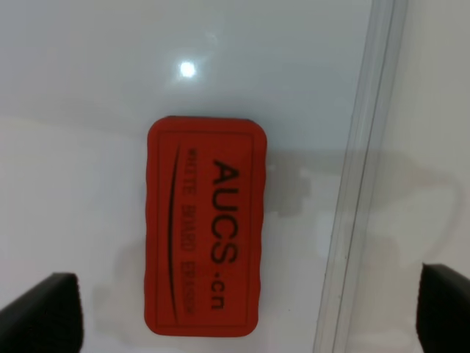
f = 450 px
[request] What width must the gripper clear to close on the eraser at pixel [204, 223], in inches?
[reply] 2.2 in
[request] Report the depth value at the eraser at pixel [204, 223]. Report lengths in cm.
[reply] 22.1 cm
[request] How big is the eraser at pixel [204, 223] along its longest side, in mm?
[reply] 110 mm
